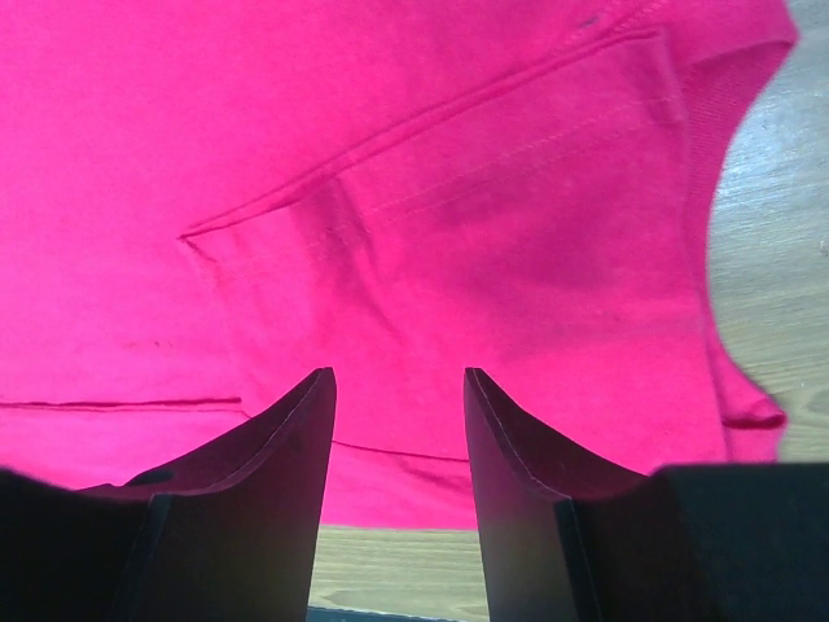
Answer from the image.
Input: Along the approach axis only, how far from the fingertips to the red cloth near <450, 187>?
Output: 0.066 meters
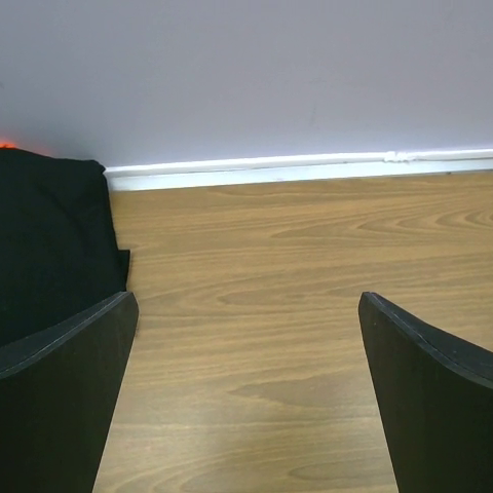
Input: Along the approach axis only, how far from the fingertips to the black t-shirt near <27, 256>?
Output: 0.159 meters
